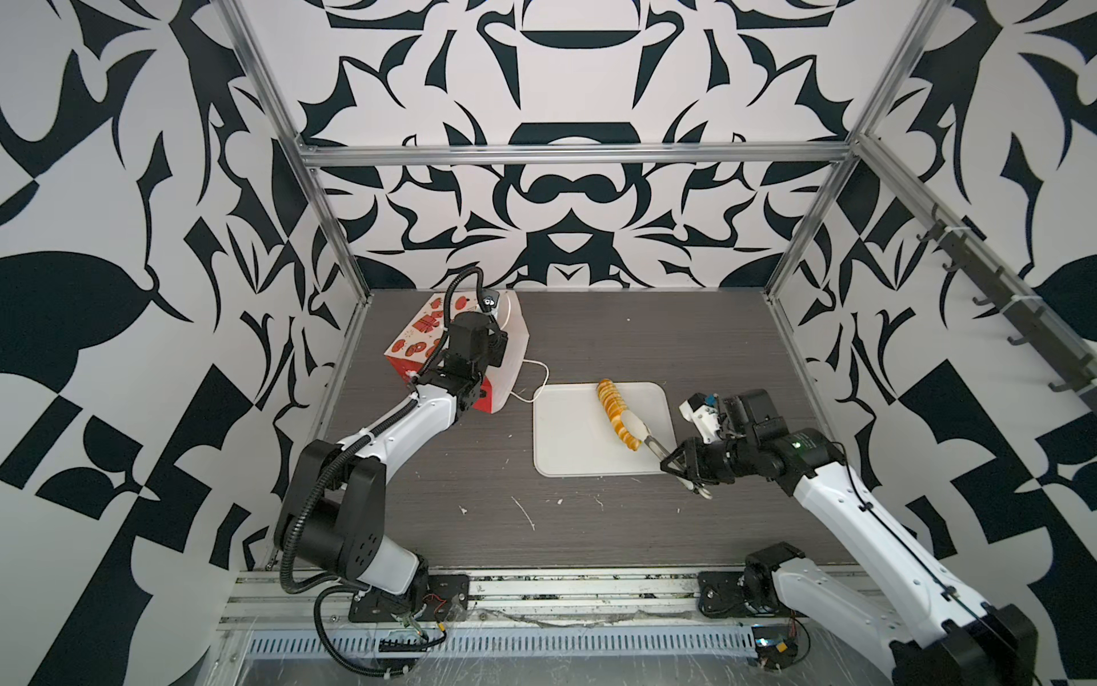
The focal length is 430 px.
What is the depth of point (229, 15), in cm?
74.3
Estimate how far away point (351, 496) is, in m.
0.44
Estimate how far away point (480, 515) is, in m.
0.85
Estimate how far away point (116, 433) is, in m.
0.57
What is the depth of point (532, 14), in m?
0.77
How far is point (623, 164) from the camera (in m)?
1.00
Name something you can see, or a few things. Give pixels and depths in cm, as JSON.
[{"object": "small electronics board with wires", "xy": [776, 645], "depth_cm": 71.1}]
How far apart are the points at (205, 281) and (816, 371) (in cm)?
130.8
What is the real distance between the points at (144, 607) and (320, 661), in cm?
26.2
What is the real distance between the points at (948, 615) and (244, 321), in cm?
106.5
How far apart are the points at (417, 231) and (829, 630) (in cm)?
110.9
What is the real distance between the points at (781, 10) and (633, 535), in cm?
99.0
